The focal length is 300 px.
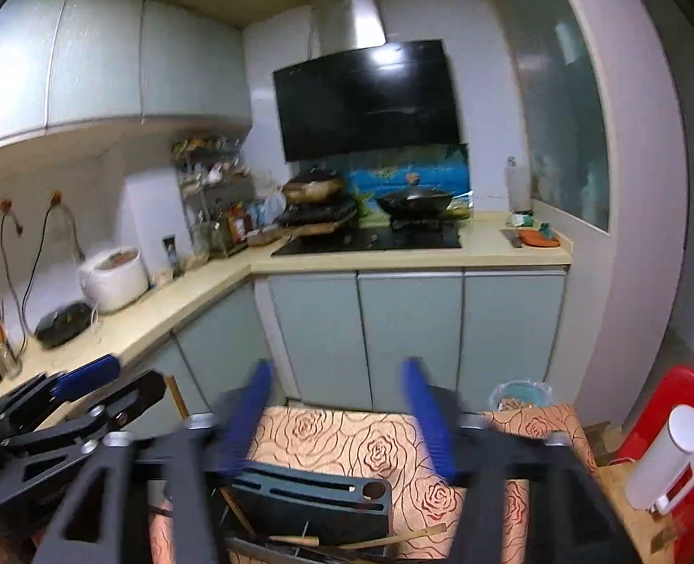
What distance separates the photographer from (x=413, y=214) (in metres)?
1.069

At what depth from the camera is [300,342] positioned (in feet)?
3.966

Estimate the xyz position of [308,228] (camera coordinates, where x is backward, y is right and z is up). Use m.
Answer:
(-1.117, -0.146, 0.205)

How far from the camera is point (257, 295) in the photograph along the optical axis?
1.177m

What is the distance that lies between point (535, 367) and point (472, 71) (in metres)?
1.335

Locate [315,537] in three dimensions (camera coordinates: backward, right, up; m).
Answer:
(-0.208, -0.028, -0.251)

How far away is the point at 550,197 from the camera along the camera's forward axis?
0.930 metres

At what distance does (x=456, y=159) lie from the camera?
1246 millimetres

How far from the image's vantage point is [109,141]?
0.780 m

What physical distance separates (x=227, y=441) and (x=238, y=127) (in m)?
1.665

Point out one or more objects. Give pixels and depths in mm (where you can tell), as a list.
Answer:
- white dispenser (666,461)
- bin (522,395): 932 mm

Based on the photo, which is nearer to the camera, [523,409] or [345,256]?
[523,409]

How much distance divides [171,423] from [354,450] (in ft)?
2.086

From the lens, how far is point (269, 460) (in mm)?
396

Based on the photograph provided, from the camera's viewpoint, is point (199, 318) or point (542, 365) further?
point (542, 365)

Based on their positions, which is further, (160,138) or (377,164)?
(377,164)

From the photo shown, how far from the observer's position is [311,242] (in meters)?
1.254

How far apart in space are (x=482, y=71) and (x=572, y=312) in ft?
3.711
